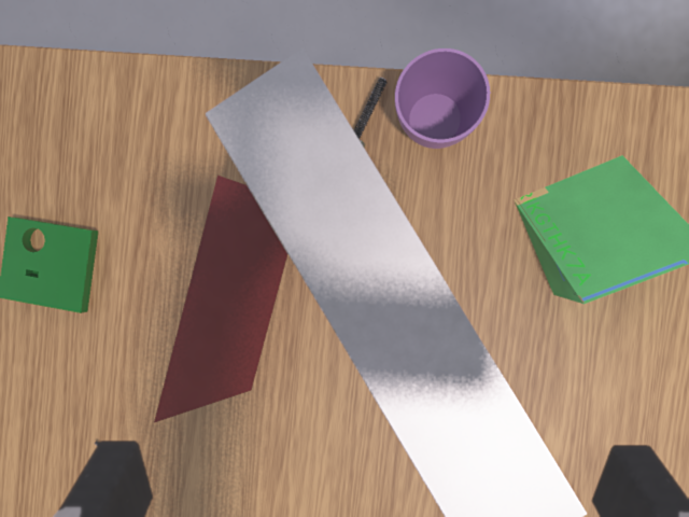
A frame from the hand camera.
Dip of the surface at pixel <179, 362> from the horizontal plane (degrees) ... 71
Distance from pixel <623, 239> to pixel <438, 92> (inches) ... 6.6
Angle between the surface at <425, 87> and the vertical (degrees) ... 15
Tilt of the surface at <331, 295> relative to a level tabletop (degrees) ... 0
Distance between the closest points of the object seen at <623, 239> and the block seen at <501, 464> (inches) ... 2.9
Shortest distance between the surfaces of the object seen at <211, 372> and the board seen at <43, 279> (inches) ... 4.8
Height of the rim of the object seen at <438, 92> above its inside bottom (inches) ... 2.2
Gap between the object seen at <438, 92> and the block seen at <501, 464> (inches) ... 1.5
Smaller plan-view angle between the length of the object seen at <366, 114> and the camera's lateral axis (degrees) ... 64
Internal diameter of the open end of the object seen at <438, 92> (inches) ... 2.2
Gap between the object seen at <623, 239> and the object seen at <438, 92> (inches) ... 2.5
